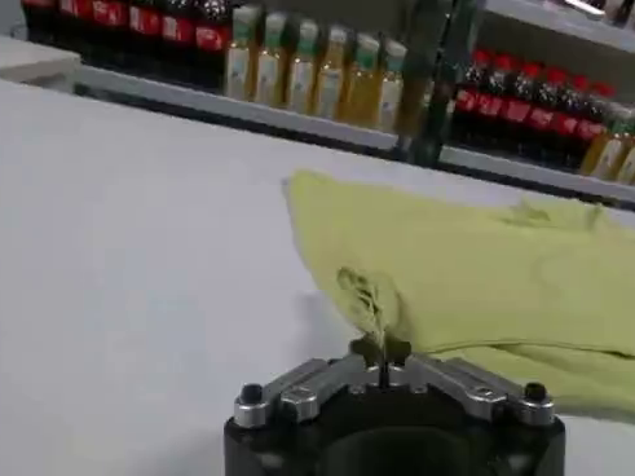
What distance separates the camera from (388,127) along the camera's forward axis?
101.1 centimetres

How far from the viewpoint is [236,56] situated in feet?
3.177

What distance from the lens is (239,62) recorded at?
38.29 inches

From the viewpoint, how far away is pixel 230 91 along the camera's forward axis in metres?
0.996

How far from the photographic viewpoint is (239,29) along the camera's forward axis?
0.934 meters

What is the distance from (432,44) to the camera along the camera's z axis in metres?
0.885

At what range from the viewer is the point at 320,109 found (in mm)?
1013

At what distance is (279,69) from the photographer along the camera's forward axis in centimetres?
96.3
